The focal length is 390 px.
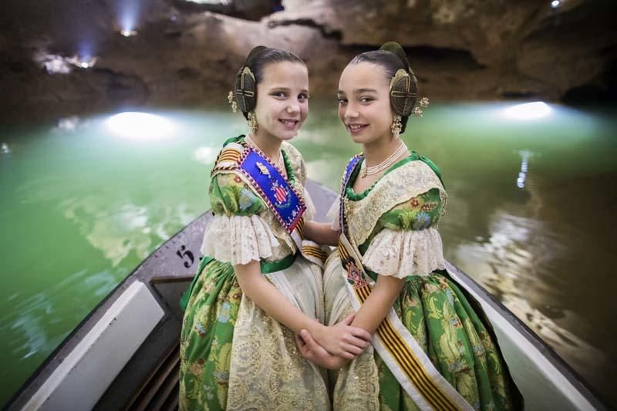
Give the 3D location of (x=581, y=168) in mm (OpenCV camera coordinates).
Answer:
(3810, -516, 5488)

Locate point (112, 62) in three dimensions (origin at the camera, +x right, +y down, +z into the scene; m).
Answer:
(-4.82, -3.51, 9.68)

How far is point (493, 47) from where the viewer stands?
33.2 ft

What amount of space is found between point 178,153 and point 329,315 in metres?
5.84

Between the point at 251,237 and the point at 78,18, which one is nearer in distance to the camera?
the point at 251,237

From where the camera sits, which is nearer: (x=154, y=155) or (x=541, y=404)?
(x=541, y=404)

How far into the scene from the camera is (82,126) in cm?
805

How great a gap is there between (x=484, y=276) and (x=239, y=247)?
8.85ft

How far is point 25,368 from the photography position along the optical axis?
2.38m

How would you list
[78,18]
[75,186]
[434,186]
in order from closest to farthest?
1. [434,186]
2. [75,186]
3. [78,18]

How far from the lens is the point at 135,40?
33.2 ft

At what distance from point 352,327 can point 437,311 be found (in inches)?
10.9

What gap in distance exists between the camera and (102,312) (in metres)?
1.72

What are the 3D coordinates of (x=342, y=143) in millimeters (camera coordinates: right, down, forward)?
(604, -1124, 7086)

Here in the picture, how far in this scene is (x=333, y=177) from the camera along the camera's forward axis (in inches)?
217

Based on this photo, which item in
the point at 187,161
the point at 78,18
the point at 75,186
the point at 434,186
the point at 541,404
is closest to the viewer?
the point at 434,186

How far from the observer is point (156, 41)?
10.3m

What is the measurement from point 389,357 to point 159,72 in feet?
35.1

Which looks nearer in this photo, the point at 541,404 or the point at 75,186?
the point at 541,404

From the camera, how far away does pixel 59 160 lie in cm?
598

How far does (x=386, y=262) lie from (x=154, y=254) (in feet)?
4.99

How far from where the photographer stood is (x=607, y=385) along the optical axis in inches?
87.7

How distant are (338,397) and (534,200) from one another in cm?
433
